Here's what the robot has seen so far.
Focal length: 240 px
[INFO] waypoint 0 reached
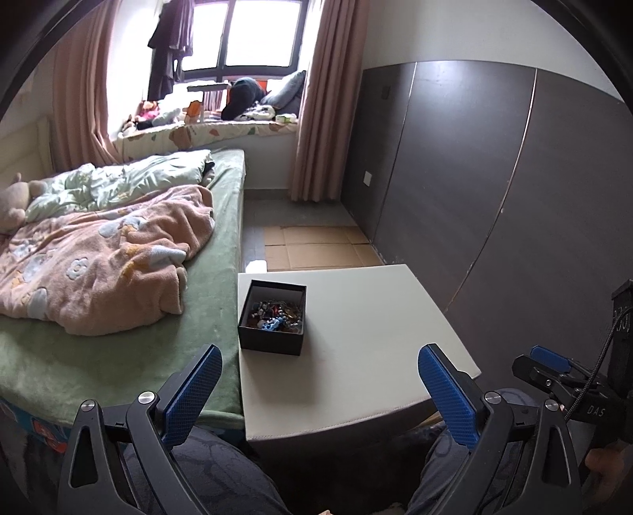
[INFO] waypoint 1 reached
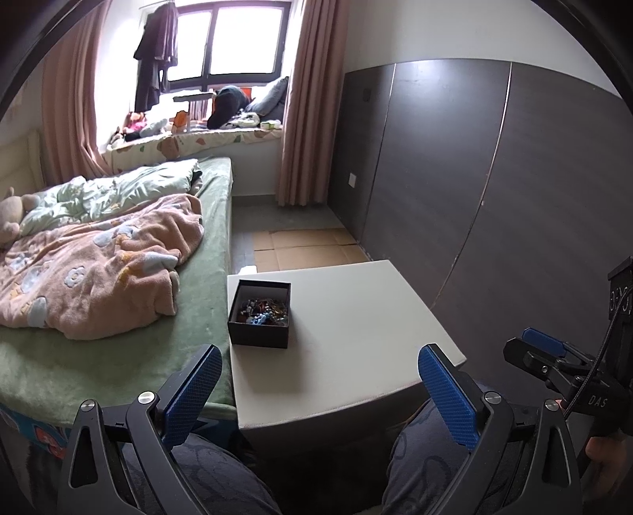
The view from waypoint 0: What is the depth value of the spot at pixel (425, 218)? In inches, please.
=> ~40.2 inches
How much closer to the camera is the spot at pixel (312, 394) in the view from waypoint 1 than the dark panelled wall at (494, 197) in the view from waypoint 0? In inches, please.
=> 11.4 inches
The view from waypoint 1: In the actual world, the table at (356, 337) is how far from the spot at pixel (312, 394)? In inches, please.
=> ~5.9 inches
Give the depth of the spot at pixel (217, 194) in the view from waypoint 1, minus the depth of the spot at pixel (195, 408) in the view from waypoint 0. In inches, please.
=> 34.8 inches
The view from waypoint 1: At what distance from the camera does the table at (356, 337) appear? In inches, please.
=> ~17.9 inches
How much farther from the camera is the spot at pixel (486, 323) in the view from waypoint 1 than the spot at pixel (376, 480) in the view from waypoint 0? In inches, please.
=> 6.6 inches
